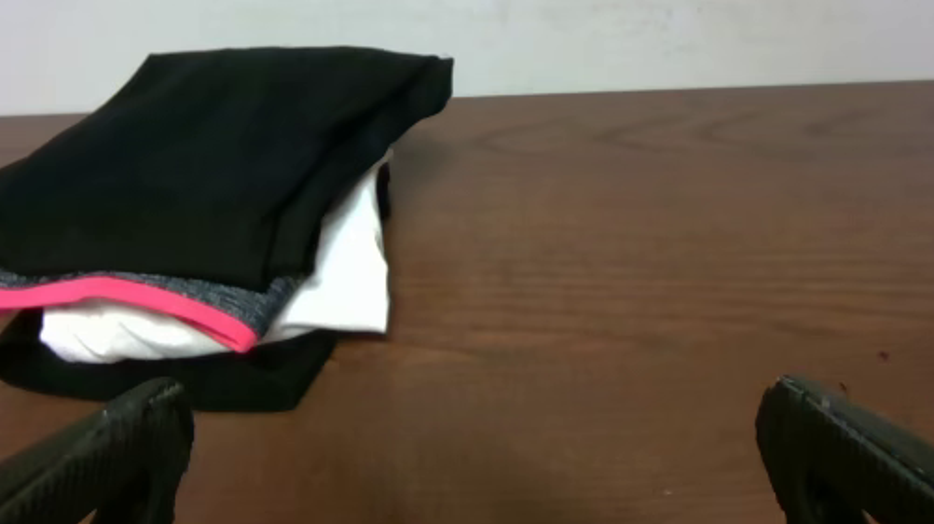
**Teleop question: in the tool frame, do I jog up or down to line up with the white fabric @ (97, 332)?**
The gripper should go down.

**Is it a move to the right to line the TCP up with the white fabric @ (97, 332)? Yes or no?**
No

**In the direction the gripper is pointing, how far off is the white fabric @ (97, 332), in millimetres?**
The white fabric @ (97, 332) is 157 mm ahead.

